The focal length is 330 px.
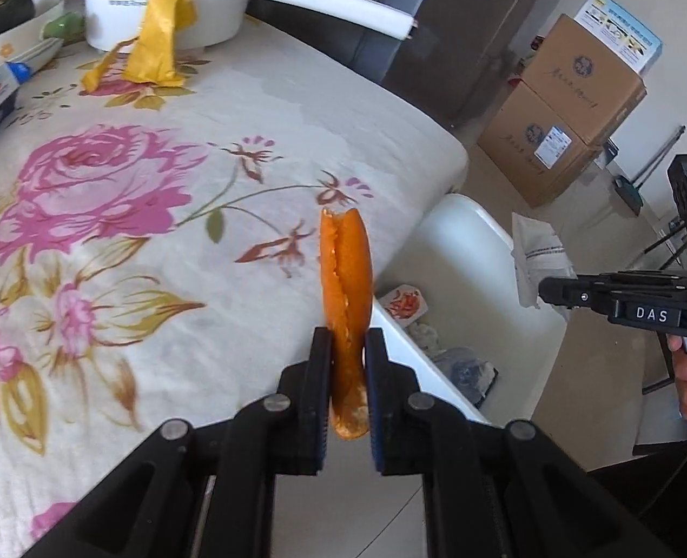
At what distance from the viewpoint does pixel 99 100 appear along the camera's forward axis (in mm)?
211

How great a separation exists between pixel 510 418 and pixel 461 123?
3.367 ft

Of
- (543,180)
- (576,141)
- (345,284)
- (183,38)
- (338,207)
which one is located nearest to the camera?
(345,284)

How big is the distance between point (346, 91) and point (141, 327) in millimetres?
321

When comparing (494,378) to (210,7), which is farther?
(494,378)

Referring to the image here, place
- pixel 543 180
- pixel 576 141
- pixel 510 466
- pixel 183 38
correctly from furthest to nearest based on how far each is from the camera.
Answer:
1. pixel 543 180
2. pixel 576 141
3. pixel 183 38
4. pixel 510 466

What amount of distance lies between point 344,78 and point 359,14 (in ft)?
0.281

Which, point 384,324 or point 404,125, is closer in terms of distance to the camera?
point 384,324

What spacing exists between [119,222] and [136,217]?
0.012 m

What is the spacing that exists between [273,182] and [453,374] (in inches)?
9.18

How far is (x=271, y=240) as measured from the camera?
7.88 inches

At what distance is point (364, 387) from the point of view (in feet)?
0.351

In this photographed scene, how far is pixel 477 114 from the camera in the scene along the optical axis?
3.552 ft

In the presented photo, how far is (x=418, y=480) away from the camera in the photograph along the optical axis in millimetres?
447

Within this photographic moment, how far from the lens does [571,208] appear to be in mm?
1124

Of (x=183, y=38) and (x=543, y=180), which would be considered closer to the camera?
(x=183, y=38)

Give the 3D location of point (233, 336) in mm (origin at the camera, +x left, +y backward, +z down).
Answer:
(56, -163, 30)

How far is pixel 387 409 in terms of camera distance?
78mm

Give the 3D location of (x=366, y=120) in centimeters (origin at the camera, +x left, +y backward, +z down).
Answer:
(-2.3, -31.2, -16.1)

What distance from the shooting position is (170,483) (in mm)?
52

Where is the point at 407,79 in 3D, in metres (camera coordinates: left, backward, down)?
(-0.117, -0.525, -0.364)

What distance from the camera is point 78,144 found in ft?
0.600

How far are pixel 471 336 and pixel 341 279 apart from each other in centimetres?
41.2
